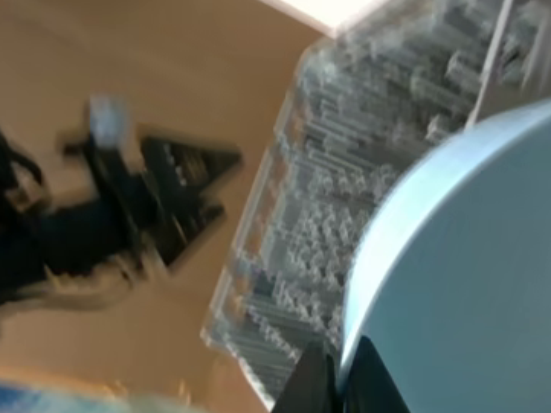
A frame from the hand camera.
[request] Pixel (156, 99): more than 700 mm from the lens or not?
[reply] Yes.
[request] what is distance between pixel (277, 105) and pixel (495, 48)
Reply in plain English.
[reply] The direct distance between pixel (277, 105) and pixel (495, 48) works out to 738 mm.
[request] Ranking pixel (322, 383) and pixel (277, 105) by distance from the camera, which comes out farther? Reply in plain English.
[reply] In terms of distance to the camera, between pixel (322, 383) and pixel (277, 105) the larger belongs to pixel (277, 105).
[request] nearer the camera? pixel (495, 48) or pixel (281, 215)
Reply in plain English.
[reply] Comparing how far pixel (495, 48) and pixel (281, 215) are from the camera, the nearer is pixel (495, 48).
[request] Is pixel (153, 319) more than 500 mm from where the picture was taken?
[reply] Yes.
[request] Could you estimate how far pixel (106, 55) is from the camera? Reply in plain English.
[reply] The z-distance from the camera to pixel (106, 55) is 932 mm.
[request] Pixel (322, 383) and pixel (156, 99): distance? Reply in plain English.
[reply] From pixel (322, 383) to pixel (156, 99) it is 949 mm.
[request] Calculate the distance from pixel (106, 55) to pixel (281, 215). Reply in plain English.
[reply] The distance separating pixel (106, 55) and pixel (281, 215) is roughly 497 mm.
